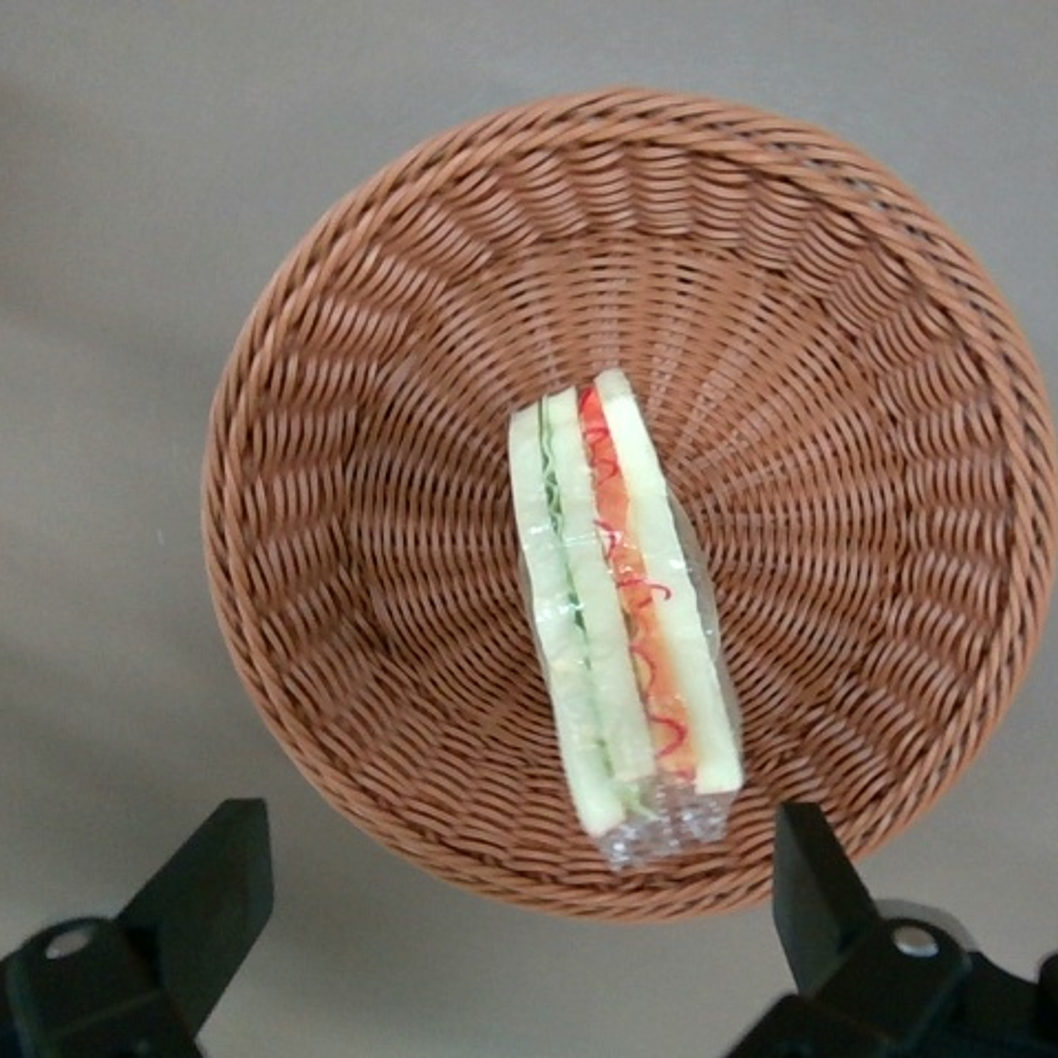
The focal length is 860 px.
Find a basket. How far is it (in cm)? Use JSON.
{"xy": [325, 441], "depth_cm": 32.0}
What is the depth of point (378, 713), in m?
0.341
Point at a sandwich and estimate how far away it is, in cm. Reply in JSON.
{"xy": [620, 620], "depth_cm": 25.4}
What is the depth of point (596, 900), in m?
0.326
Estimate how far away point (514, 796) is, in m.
0.352
